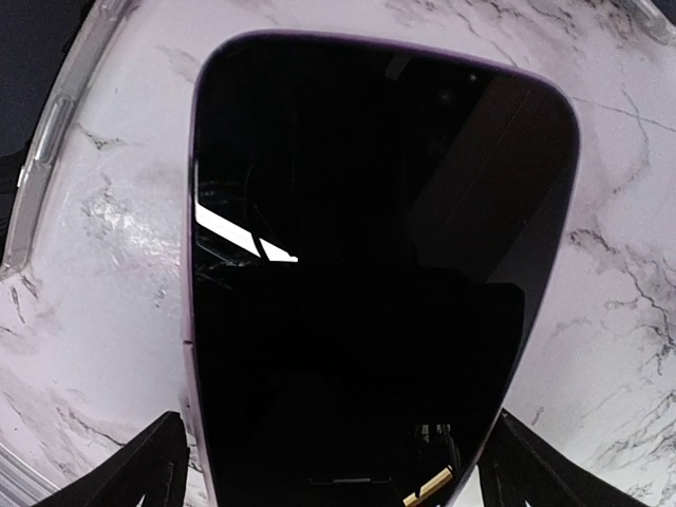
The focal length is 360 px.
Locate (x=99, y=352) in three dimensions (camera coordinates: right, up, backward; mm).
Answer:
(-69, -30, -91)

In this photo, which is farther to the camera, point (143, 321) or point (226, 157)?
point (143, 321)

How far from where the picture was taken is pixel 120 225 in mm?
82

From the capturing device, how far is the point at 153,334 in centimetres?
8.9

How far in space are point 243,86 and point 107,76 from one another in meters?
0.043

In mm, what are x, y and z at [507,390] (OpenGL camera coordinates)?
(51, -40, -91)

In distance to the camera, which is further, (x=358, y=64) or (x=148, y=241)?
(x=148, y=241)

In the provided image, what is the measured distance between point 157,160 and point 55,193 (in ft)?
0.116

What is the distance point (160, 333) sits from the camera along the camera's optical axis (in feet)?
0.292

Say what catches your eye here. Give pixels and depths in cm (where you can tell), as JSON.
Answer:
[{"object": "purple-rimmed phone case", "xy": [188, 318]}, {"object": "dark-screened phone", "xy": [370, 265], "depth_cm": 7.0}]

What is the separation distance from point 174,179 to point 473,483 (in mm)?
132

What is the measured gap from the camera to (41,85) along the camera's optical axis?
0.205ft

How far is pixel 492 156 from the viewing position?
67mm

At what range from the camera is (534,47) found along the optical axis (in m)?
0.068

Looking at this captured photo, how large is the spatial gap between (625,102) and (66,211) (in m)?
0.155

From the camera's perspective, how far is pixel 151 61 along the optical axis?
0.071 m

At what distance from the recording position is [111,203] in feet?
0.263
